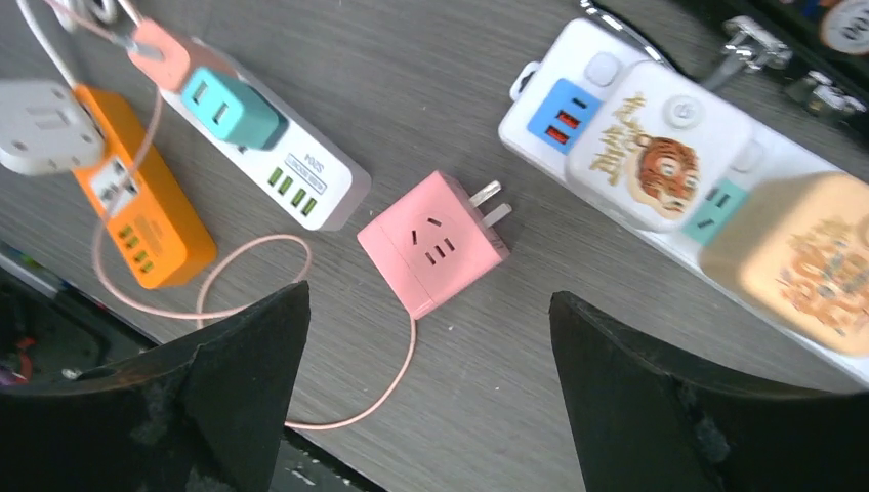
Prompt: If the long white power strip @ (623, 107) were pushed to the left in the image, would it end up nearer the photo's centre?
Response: yes

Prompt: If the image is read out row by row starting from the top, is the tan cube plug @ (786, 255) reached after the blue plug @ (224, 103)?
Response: yes

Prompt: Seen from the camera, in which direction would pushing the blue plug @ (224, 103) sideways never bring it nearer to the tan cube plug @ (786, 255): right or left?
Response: left

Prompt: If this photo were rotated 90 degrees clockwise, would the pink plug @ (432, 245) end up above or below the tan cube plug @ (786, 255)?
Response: above

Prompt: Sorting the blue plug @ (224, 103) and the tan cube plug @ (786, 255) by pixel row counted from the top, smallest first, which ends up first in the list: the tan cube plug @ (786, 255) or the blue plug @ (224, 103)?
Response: the blue plug

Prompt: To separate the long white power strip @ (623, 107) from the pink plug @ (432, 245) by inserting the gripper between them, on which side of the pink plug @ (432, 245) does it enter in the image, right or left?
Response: right

